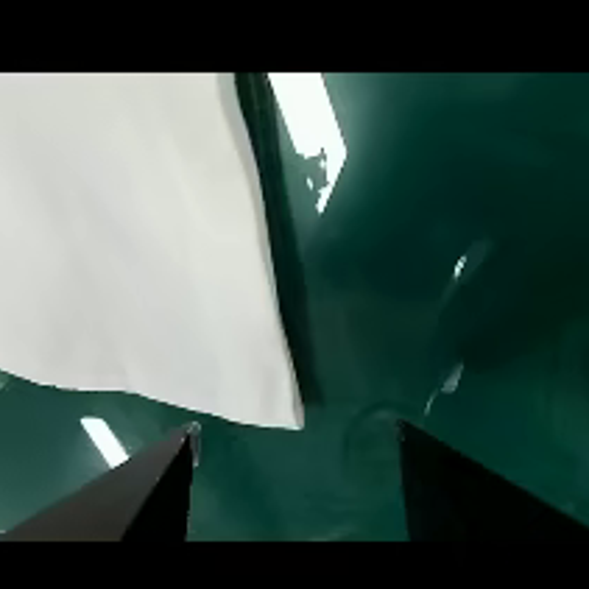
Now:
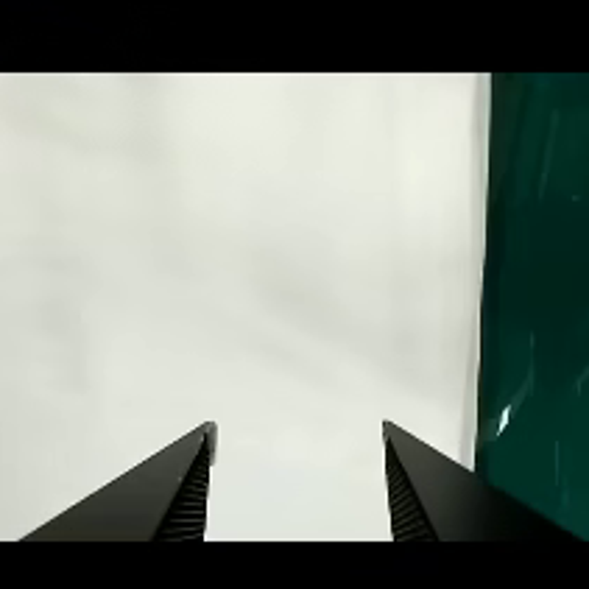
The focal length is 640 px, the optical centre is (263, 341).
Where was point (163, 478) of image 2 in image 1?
on the gripper
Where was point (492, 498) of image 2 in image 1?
on the gripper
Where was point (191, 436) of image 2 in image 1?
on the gripper
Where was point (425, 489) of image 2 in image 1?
on the gripper
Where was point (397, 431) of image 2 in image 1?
on the gripper
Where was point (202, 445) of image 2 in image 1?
on the gripper
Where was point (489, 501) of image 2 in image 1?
on the gripper
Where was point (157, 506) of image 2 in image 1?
on the gripper
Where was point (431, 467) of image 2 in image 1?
on the gripper
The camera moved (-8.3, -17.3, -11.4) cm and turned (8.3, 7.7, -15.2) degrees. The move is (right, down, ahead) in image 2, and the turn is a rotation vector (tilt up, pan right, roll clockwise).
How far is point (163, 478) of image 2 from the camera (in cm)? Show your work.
Same point in image 1: it moves with the camera, so can't triangulate
Depth by eye ≈ 13.0 cm
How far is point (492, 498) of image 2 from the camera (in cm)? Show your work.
Same point in image 1: it moves with the camera, so can't triangulate
Depth by eye ≈ 11.7 cm
